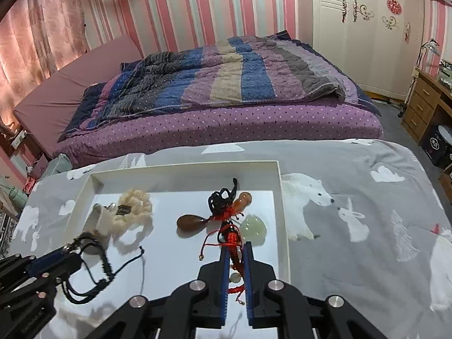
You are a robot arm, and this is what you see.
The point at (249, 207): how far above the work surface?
~0.0 centimeters.
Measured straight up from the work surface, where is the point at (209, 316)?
~15.0 centimeters.
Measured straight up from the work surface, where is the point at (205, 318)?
~14.9 centimeters.
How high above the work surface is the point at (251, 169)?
~2.1 centimeters.
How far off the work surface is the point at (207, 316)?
~15.0 centimeters.
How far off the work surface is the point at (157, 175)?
~1.7 centimeters.
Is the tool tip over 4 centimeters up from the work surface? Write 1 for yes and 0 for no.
1.
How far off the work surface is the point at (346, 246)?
~0.0 centimeters.
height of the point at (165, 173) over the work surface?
~2.0 centimeters.
